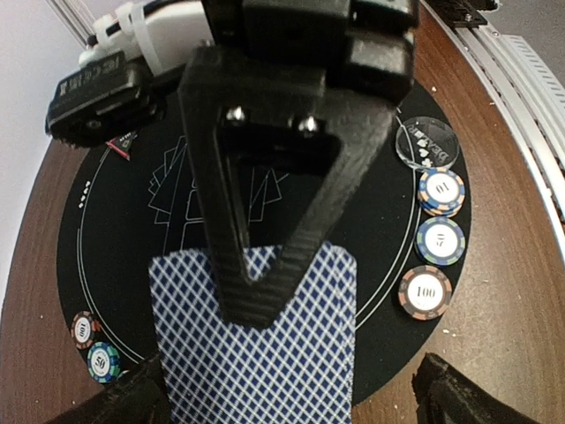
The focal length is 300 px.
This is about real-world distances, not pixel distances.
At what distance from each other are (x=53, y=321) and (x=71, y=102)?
0.315m

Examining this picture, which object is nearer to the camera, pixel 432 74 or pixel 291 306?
pixel 291 306

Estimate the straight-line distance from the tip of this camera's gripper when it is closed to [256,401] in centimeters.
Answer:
1.6

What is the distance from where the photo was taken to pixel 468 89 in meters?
0.272

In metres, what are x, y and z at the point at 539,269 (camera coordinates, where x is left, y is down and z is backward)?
(-0.207, 0.041, -0.185)

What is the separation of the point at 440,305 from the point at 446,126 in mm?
170

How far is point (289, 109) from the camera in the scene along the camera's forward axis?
0.079 meters

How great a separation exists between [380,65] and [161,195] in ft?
0.918

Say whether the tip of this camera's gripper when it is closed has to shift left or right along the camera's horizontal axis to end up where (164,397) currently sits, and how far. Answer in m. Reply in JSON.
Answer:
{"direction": "left", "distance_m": 0.045}

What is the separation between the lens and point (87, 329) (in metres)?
0.238

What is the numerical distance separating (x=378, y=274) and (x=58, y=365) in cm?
35.6

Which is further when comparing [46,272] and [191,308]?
[46,272]

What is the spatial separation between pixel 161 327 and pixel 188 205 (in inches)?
8.21

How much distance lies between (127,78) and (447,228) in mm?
226

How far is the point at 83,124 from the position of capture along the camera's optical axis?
0.100 metres

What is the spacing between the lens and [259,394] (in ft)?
0.282

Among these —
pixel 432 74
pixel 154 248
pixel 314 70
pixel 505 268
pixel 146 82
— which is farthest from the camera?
pixel 432 74

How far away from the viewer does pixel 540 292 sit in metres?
0.178

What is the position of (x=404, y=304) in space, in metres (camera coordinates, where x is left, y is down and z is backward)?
(-0.080, 0.058, -0.193)

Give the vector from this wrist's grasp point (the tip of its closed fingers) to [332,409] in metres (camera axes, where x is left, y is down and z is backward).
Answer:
(-0.013, 0.010, 0.007)

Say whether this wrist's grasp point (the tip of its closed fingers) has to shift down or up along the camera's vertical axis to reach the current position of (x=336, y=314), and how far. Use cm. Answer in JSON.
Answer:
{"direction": "up", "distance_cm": 2.3}

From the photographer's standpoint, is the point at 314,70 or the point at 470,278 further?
the point at 470,278

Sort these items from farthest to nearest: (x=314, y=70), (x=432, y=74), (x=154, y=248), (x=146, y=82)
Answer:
(x=432, y=74), (x=154, y=248), (x=146, y=82), (x=314, y=70)

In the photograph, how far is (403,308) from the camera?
193 millimetres

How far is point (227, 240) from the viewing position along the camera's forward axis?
8.7cm

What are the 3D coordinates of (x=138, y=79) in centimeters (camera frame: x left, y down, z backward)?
(5.7, -5.3, -9.3)

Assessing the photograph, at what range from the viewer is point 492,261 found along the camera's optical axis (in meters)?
0.199
